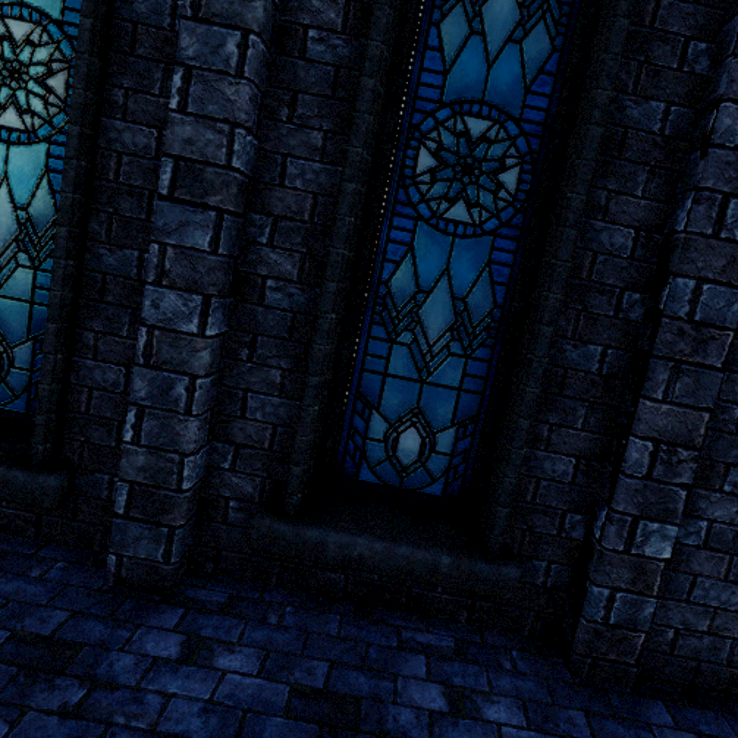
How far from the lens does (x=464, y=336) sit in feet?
10.5

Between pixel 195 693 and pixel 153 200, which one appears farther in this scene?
pixel 153 200

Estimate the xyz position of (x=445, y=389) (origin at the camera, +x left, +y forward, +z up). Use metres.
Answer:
(-0.55, 3.28, -0.13)

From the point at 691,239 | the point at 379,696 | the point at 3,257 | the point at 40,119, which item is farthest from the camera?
the point at 3,257

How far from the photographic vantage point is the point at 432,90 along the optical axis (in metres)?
2.88

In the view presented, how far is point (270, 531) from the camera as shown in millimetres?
3148

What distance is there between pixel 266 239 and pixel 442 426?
5.65 feet

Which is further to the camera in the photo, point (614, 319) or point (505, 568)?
point (505, 568)

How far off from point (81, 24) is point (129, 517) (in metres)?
2.91

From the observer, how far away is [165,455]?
118 inches

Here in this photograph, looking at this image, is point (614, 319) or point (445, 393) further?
point (445, 393)

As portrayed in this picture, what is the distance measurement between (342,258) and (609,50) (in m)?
1.94

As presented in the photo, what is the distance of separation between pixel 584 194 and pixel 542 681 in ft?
9.75

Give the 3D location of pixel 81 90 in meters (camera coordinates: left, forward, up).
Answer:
(1.66, 2.76, 1.63)

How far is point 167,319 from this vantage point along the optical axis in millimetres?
2829

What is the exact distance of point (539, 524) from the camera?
10.4 ft

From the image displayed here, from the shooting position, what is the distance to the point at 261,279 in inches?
118

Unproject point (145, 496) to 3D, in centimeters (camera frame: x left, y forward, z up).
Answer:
(134, 307, -76)

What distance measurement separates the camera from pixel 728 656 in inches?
118

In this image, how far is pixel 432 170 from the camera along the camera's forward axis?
2.99 meters

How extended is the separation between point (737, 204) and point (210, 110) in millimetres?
2974

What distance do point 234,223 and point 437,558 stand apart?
2.42 m

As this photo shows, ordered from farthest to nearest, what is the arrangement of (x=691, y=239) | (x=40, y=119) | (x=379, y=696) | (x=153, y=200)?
(x=40, y=119), (x=153, y=200), (x=379, y=696), (x=691, y=239)
